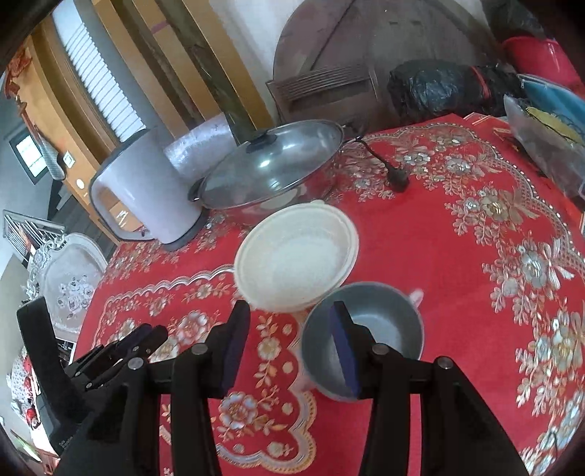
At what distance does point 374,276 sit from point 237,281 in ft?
0.50

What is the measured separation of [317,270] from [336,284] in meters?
0.07

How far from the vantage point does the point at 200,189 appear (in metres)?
0.38

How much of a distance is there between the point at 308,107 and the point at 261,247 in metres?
0.67

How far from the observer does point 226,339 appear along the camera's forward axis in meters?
0.09

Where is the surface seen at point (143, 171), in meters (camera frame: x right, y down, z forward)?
(-0.265, -0.139, 0.328)

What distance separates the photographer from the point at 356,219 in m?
0.30

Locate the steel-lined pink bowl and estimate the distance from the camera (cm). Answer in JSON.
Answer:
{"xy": [380, 330], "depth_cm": 19.1}

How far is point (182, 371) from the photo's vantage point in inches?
2.49

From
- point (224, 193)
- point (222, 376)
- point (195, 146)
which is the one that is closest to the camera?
point (222, 376)

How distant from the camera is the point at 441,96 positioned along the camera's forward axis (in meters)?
0.40

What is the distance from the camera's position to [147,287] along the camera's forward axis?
0.40 m

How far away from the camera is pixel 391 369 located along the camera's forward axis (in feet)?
0.21

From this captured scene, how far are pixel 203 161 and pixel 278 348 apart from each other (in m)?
0.89

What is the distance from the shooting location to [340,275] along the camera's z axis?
0.659 ft

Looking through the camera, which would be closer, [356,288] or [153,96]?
[356,288]

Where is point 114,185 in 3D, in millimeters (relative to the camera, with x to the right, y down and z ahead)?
(-328, -118, 313)

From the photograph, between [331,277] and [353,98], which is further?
[353,98]
